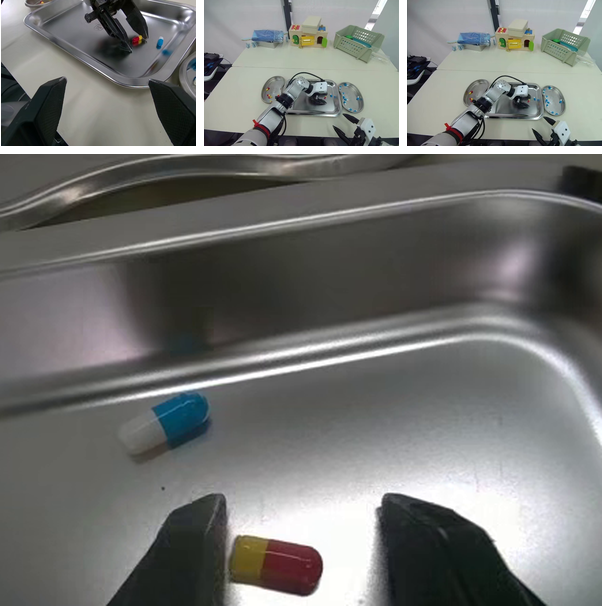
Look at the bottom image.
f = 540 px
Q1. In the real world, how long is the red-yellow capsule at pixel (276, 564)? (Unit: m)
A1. Around 0.017 m long.

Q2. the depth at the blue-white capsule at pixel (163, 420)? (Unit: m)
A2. It's 0.108 m away.

